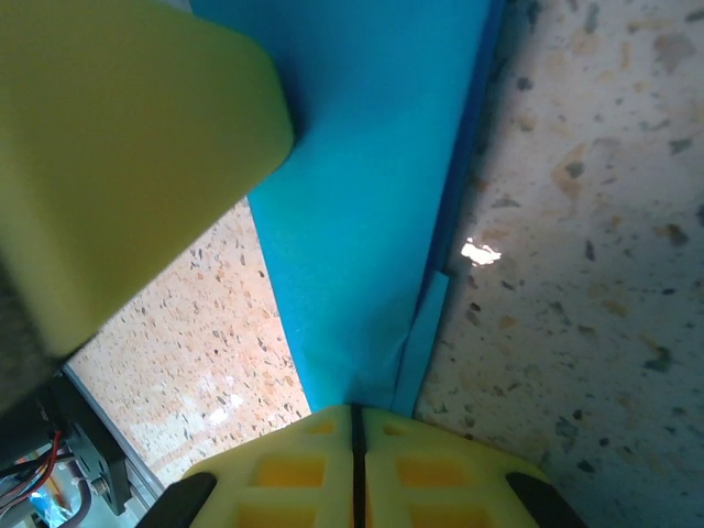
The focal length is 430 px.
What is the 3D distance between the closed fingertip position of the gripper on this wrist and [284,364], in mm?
26

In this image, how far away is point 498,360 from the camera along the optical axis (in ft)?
0.220

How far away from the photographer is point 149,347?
16.7 centimetres

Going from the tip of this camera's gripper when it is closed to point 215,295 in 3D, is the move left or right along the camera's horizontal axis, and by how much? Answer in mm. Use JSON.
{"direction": "left", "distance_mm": 40}

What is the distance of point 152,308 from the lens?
0.498 feet

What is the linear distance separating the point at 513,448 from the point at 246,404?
0.270ft

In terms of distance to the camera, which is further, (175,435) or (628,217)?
(175,435)

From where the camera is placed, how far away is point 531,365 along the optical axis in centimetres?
6.4

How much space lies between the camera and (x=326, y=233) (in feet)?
0.242

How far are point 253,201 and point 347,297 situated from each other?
0.98 inches

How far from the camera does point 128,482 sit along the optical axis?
274mm

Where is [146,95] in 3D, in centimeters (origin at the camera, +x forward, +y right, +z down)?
(4.1, -2.0, -1.7)

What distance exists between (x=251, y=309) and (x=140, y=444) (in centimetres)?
16.6

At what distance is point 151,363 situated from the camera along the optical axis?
0.564 feet

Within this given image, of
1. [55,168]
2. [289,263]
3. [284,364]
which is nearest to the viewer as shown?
[55,168]

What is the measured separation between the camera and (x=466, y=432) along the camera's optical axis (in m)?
0.076

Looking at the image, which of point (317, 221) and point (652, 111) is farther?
point (317, 221)

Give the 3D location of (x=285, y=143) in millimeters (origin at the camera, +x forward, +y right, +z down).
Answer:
(59, -9, -17)

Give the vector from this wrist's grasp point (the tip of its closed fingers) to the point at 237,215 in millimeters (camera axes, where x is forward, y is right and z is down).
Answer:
(7, -28, -47)

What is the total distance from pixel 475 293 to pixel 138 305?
13.7cm

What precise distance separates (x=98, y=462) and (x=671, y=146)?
12.72 inches

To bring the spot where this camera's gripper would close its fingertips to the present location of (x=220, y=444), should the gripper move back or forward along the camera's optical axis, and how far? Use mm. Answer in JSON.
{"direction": "forward", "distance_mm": 59}

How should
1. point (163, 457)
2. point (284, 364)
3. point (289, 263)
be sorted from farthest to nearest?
point (163, 457) > point (284, 364) > point (289, 263)

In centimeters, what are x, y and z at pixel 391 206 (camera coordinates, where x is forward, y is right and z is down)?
(6.5, 0.6, -0.9)

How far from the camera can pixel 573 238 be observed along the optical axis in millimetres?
54

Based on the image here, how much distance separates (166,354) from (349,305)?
10.8 cm
